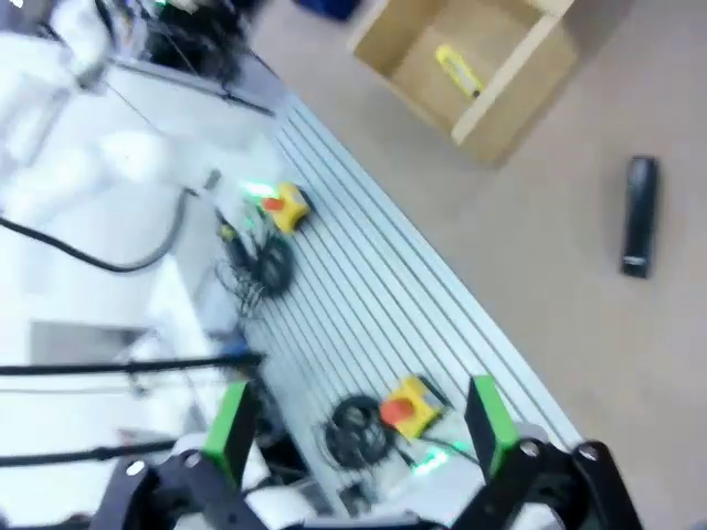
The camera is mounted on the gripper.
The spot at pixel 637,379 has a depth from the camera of 12.8 in.
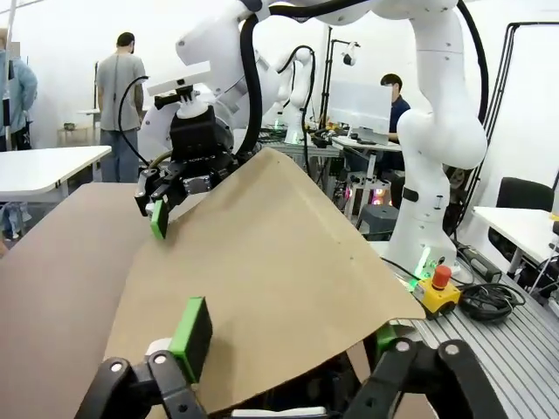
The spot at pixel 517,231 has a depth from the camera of 32.4 in.
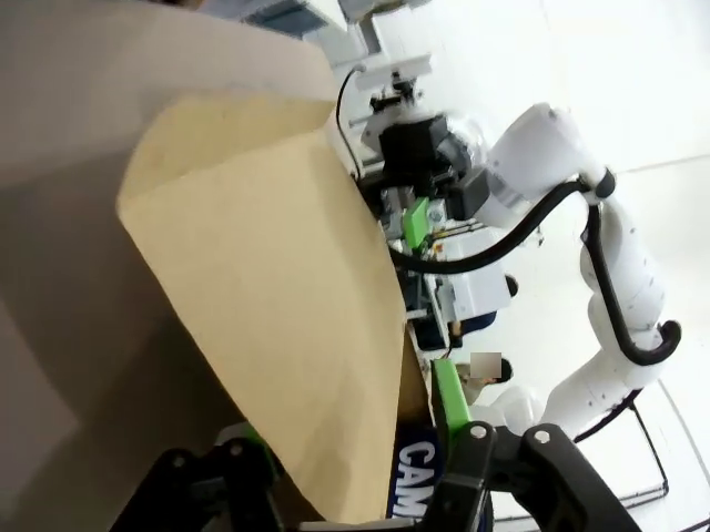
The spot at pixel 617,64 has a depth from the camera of 115.4 in.
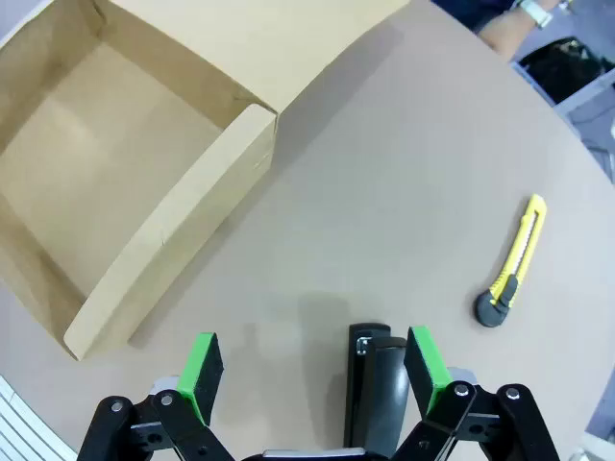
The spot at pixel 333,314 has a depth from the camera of 10.3 in.
